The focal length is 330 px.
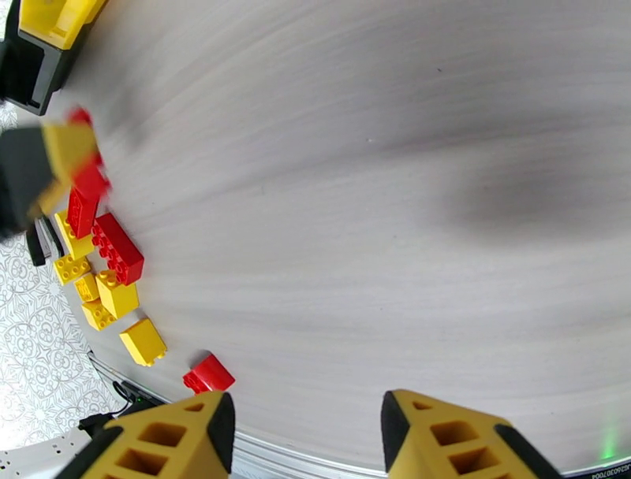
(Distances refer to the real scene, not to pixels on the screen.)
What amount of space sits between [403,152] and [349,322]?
0.095 metres

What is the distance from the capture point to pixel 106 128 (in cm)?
23.1

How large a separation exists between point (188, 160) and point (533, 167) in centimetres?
18.7

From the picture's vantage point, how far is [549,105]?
0.300 feet

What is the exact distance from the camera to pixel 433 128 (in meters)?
0.120

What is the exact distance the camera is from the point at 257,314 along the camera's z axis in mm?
213

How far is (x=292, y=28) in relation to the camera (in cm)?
12.9

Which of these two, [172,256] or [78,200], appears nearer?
[172,256]

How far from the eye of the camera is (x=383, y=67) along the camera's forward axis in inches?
4.69

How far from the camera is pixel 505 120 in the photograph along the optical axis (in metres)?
0.104

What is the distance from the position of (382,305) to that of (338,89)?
0.105 metres

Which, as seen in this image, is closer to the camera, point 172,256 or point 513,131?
point 513,131

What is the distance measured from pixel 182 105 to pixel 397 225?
0.144 metres

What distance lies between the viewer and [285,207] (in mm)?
170

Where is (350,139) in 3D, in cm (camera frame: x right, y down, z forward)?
(1.6, -4.5, 13.9)

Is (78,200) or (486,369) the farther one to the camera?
(78,200)

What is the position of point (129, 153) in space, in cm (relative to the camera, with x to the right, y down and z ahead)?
(-14.3, -7.0, 22.2)

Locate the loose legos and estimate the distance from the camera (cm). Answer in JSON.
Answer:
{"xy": [117, 298], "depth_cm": 27.5}
